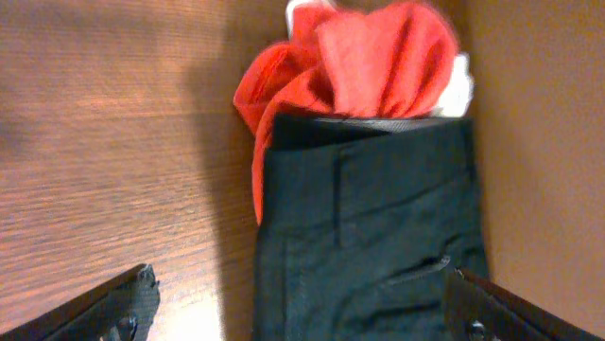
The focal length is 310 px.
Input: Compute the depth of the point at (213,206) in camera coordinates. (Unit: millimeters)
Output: 188 mm
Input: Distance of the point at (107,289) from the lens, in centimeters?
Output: 7.3 cm
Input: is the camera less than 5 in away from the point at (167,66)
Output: no
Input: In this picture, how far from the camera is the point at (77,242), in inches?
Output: 5.7 in
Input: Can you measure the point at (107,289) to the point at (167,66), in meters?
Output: 0.139 m
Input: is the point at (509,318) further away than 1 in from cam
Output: yes
